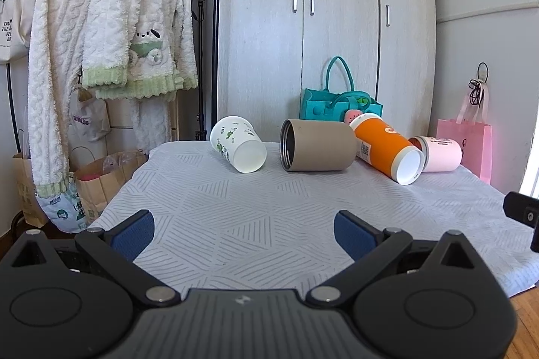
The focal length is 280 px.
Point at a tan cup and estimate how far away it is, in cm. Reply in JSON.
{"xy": [319, 151], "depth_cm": 37.6}
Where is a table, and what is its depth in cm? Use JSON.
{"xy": [245, 215], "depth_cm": 28.6}
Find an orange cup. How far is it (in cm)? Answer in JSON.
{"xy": [386, 148], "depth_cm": 37.7}
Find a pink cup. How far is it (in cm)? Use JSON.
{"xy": [439, 153], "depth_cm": 38.6}
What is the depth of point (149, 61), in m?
0.735
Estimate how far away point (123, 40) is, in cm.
60.7
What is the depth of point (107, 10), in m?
0.577
